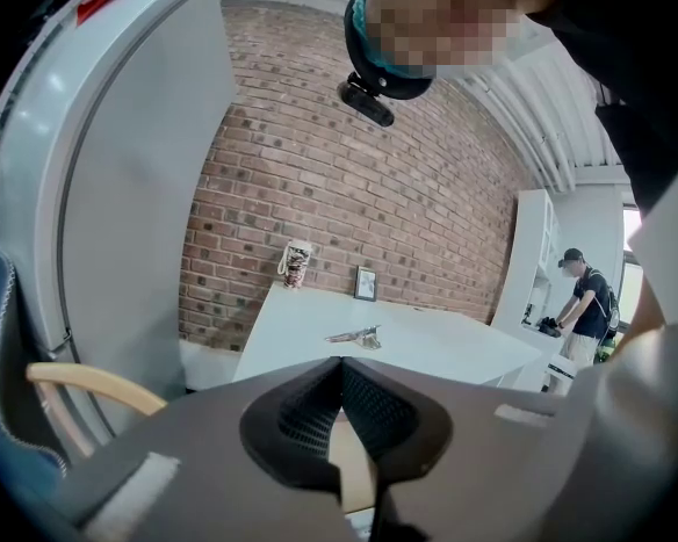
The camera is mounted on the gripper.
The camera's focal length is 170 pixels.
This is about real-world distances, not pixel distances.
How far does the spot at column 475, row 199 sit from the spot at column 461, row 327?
approx. 863 mm
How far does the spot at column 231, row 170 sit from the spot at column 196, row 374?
approx. 899 mm
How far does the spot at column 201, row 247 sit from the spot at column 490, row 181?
approx. 1813 mm
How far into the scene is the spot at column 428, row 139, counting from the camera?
approx. 790 mm
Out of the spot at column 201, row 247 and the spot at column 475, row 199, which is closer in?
the spot at column 201, row 247
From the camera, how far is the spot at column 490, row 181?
approx. 987 mm
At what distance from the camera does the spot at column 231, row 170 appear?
approx. 578 mm
